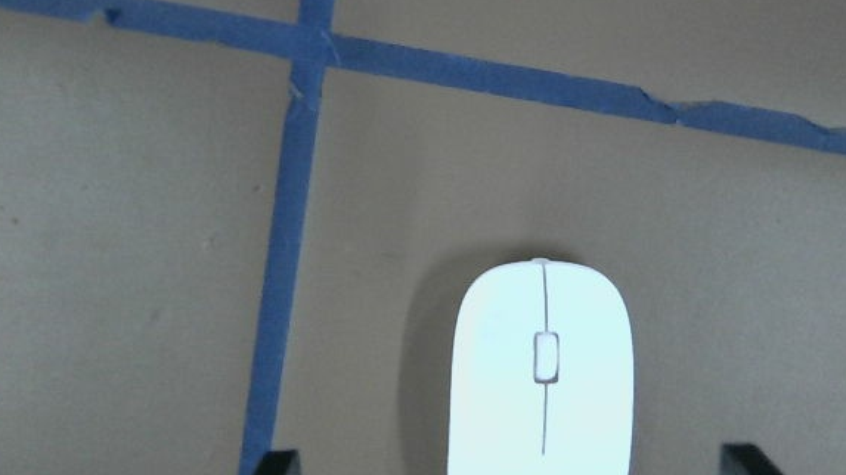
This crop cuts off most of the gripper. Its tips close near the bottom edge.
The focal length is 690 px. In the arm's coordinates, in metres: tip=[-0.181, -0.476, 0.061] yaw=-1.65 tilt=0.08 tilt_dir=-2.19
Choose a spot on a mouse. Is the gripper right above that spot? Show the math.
Mouse: pixel (542, 348)
Spot straight below the gripper: (482, 380)
Error right in the picture: about 0.018 m
Error up in the picture: about 0.008 m
Picture right, in the arm's axes = (cos(yaw), sin(yaw)) = (cos(-1.65), sin(-1.65)) = (-0.079, -0.997)
Picture up, in the arm's axes = (-sin(yaw), cos(yaw)) = (0.997, -0.079)
Move = error right * picture right + error up * picture up = 0.018 * (-0.079, -0.997) + 0.008 * (0.997, -0.079) = (0.007, -0.019) m
Goal = tip + move = (-0.181, -0.476) + (0.007, -0.019) = (-0.174, -0.495) m
Length of the move = sqrt(0.007^2 + (-0.019)^2) = 0.02025 m
Lined up (within 0.02 m)? 0.02025 >= 0.02, so no
